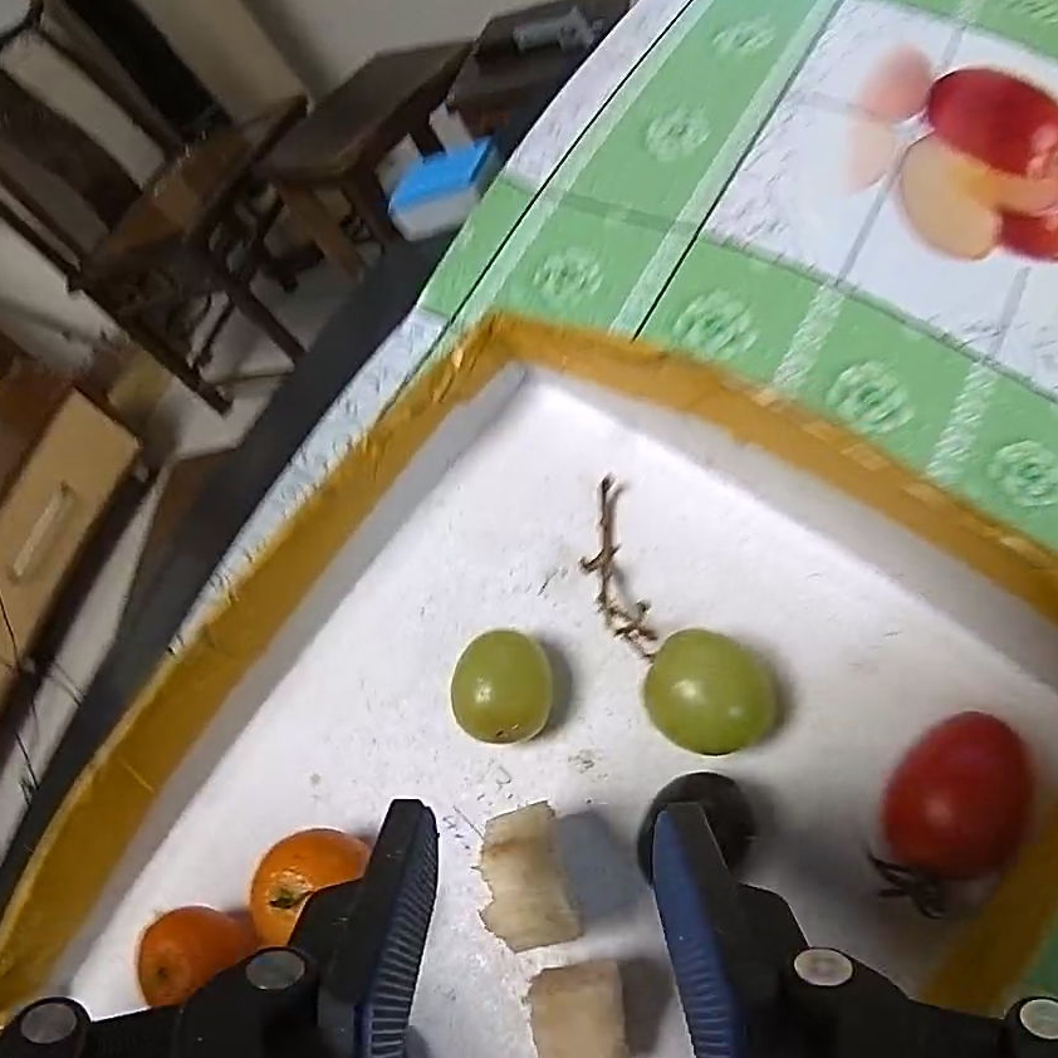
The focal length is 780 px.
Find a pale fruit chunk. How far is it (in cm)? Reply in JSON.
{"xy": [533, 876], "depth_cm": 14.8}
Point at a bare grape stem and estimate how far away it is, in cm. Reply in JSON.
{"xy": [605, 566], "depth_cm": 19.4}
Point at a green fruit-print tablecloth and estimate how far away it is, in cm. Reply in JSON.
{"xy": [894, 362], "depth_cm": 19.1}
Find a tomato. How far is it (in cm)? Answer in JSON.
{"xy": [955, 790], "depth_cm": 12.7}
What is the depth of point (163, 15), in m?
1.082
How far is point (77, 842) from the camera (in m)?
0.189
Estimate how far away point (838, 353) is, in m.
0.196
